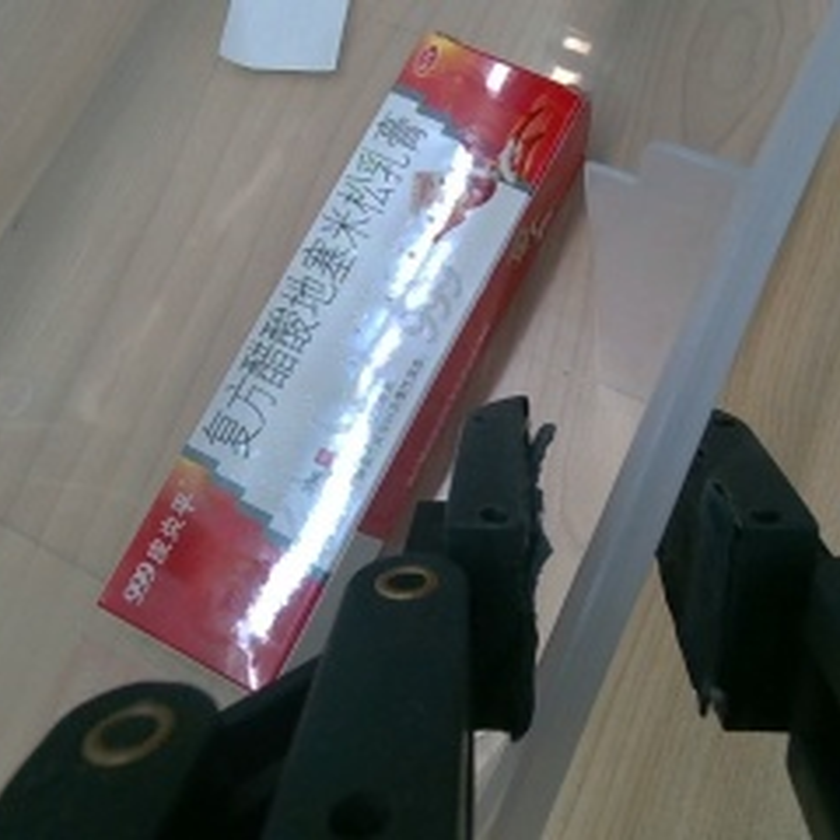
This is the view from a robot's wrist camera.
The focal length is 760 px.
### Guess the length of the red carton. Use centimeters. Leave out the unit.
14.6

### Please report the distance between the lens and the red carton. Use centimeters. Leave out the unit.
16.1

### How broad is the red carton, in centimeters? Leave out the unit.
4.7

